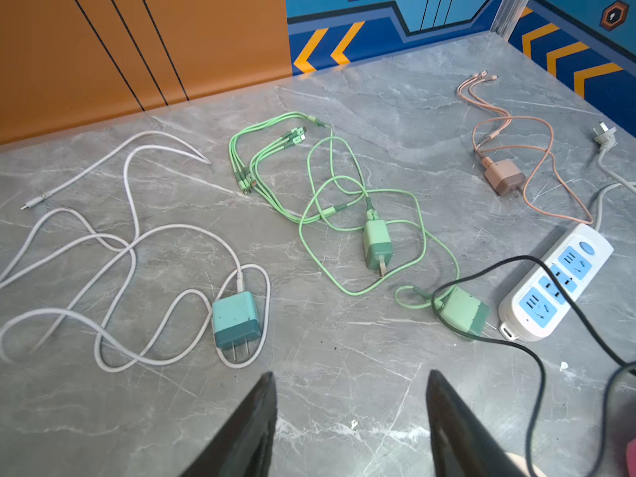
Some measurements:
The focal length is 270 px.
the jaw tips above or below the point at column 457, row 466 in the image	above
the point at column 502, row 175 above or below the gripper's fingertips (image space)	above
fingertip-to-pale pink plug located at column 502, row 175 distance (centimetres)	40.8
